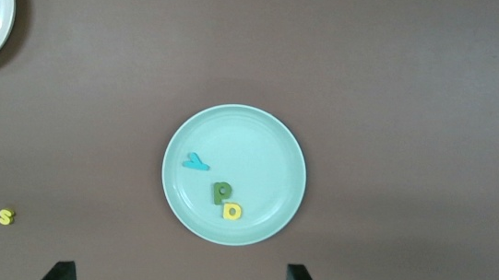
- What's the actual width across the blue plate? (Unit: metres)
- 0.198 meters, roughly.
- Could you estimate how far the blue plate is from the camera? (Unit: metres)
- 0.514 meters, roughly.
